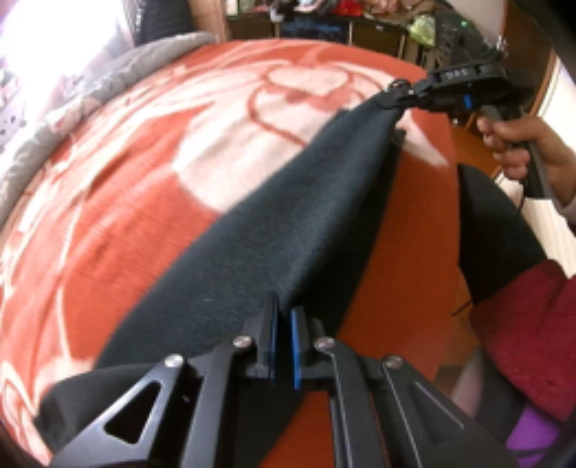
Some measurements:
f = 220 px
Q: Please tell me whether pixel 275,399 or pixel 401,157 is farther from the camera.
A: pixel 401,157
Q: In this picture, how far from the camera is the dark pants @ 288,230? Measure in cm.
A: 16
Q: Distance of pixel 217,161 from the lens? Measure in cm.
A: 27
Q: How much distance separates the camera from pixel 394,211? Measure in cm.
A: 21
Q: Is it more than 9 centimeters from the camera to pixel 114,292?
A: yes
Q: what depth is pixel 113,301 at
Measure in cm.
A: 19
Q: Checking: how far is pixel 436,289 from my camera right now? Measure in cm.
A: 17
